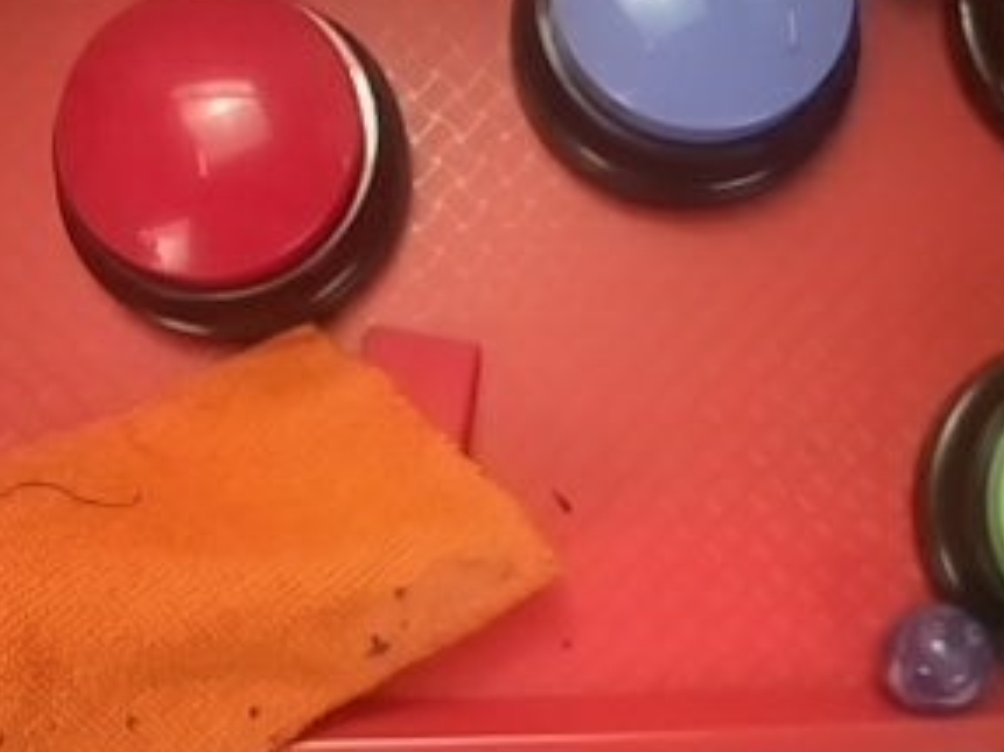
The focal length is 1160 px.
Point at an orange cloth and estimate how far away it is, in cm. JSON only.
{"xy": [180, 585], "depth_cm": 25.9}
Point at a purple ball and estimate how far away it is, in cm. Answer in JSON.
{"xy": [932, 666], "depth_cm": 27.3}
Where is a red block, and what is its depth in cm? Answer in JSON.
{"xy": [432, 379], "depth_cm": 28.4}
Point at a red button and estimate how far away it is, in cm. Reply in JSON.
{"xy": [222, 152], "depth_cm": 25.9}
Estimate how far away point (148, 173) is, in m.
0.258
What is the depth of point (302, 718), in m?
0.262
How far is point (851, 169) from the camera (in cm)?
29.5
